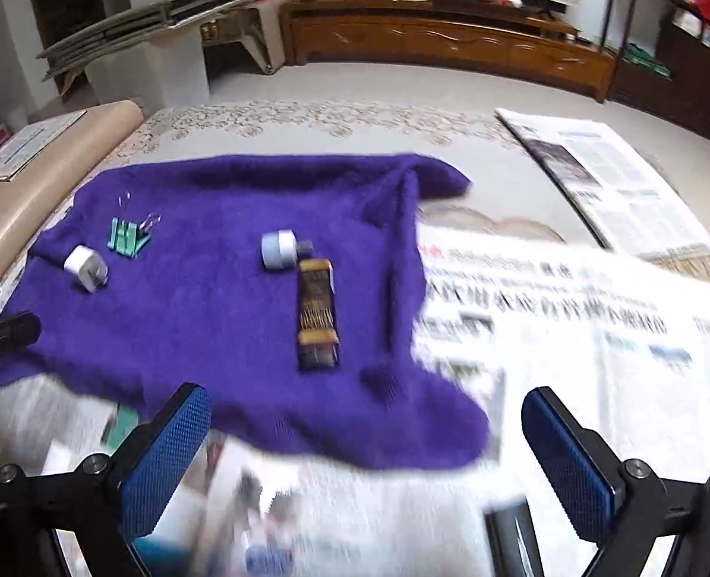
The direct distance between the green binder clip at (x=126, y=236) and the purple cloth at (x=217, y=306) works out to 124 mm.
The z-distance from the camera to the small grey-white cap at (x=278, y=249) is 243 mm.
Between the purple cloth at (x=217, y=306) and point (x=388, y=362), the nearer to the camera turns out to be point (x=388, y=362).
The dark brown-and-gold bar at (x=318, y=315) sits 219 mm from the camera.
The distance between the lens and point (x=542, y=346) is 211 mm.
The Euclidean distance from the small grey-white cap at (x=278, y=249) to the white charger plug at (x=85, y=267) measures 170 mm.
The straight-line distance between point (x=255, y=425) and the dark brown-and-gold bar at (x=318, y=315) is 78 mm.
